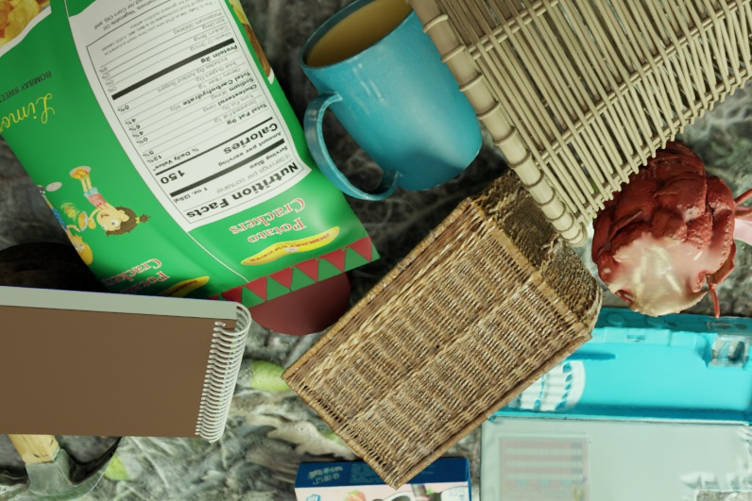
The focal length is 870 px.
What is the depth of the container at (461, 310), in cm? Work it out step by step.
Edges: (326, 422), (562, 238)
True size: about 20.4 cm
Size in the image = sqrt((562 - 326)^2 + (422 - 238)^2) = 299 px
Depth = focal length * true size / size in the image = 870 * 20.4 / 299 = 59.4 cm
